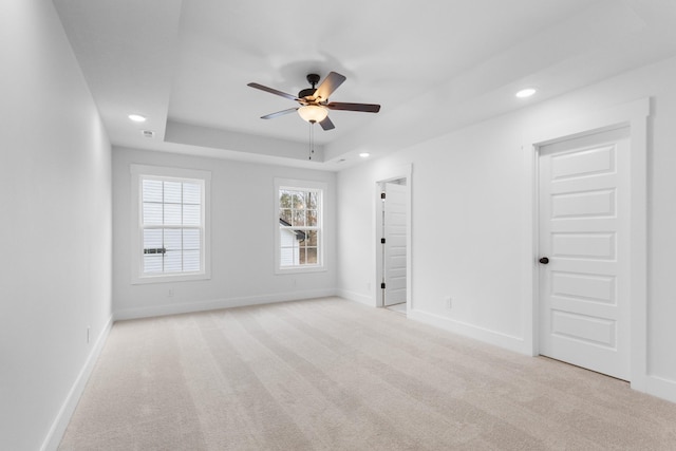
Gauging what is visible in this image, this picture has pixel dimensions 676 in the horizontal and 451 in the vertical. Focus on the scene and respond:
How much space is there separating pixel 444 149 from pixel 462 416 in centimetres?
312

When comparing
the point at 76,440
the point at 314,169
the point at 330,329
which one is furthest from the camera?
the point at 314,169

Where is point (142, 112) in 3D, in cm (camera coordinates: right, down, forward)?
(-199, -115, 350)

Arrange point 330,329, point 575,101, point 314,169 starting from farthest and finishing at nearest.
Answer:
1. point 314,169
2. point 330,329
3. point 575,101

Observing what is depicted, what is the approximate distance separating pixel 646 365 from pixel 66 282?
4.15 m

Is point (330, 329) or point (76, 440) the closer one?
point (76, 440)

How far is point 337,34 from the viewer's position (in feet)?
8.77

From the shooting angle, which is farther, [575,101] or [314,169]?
[314,169]

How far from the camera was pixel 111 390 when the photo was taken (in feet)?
8.85

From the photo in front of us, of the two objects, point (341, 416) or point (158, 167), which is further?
point (158, 167)

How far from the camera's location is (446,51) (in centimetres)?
290

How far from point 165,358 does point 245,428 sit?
1.65 m

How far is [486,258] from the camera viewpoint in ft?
12.6

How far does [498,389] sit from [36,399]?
2.91 m

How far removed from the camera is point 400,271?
5984mm

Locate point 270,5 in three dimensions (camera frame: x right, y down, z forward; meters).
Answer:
(-0.46, -1.50, 2.35)

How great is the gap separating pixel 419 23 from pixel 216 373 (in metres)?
3.28

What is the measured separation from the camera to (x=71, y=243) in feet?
7.77

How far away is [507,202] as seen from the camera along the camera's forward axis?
3637mm

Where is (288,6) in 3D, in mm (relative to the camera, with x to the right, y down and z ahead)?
(-337, -1501, 2361)

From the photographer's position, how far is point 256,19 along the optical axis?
2.49 meters

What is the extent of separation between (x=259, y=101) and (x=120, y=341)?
315 cm

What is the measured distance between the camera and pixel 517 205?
3.54 m
